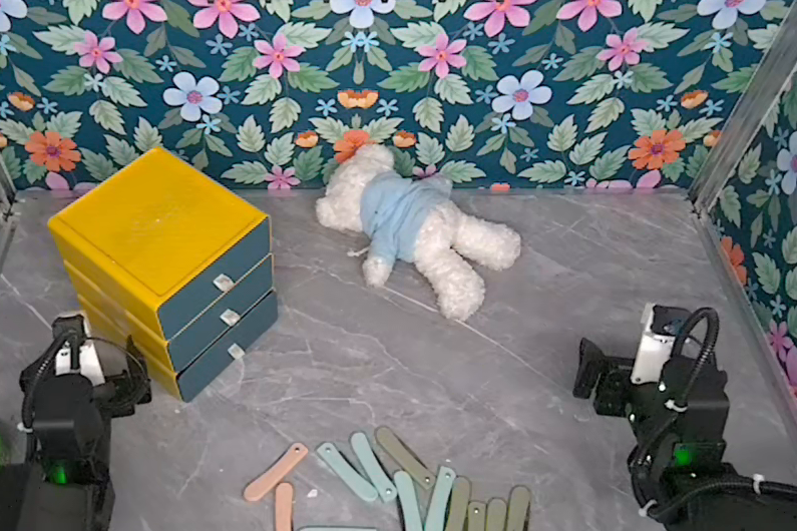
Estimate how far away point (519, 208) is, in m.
1.219
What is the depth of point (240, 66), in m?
1.078
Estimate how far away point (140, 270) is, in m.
0.848
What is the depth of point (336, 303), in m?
1.092
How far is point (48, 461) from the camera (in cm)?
71.9
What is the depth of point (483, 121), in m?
1.157
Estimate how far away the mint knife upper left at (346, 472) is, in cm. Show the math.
Opposite edges: (319, 443), (372, 501)
Actual size ~ 9.5 cm
Size in pixels = sqrt((372 - 319)**2 + (501 - 443)**2) = 79 px
Focal length ~ 730 px
Distance from the camera = focal length * actual size / size in pixels = 730 * 9.5 / 79 = 87.8 cm
